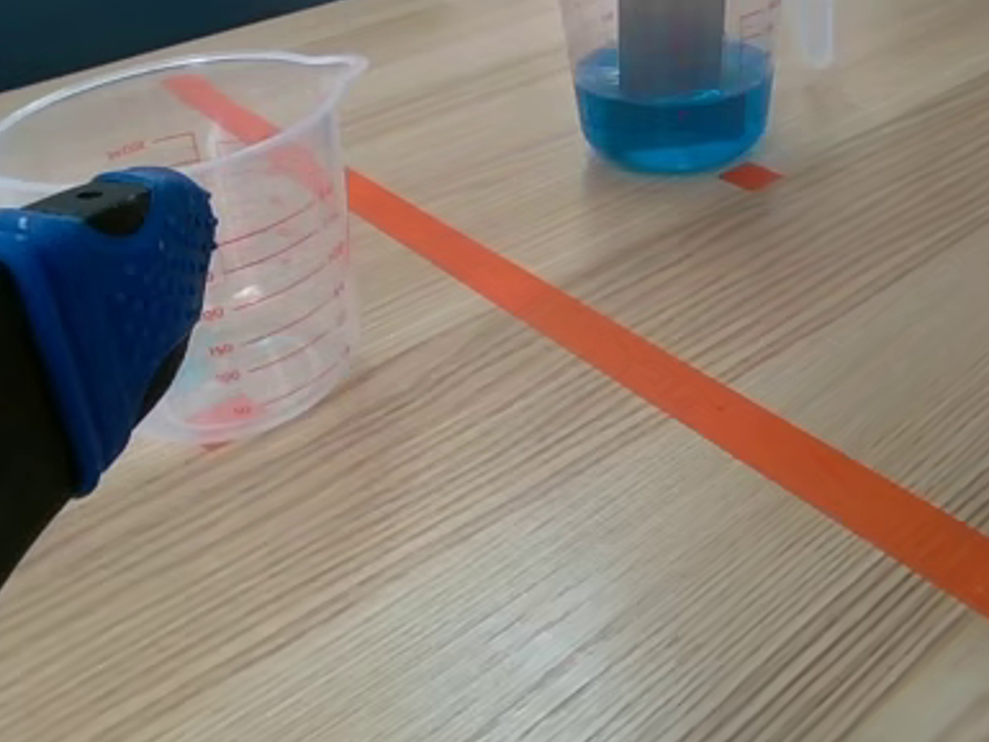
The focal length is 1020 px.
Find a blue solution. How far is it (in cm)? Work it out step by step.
Position in the image: (687, 134)
Edges: (582, 113), (770, 105)
Apparent size = √((770 − 582)² + (113 − 105)²) = 188 px
True size ≈ 7.3 cm
Distance = focal length × true size ÷ apparent size = 1020 × 7.3 ÷ 188 = 39.6 cm
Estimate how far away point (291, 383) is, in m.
0.28
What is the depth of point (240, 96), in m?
0.30
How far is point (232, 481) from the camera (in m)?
0.26
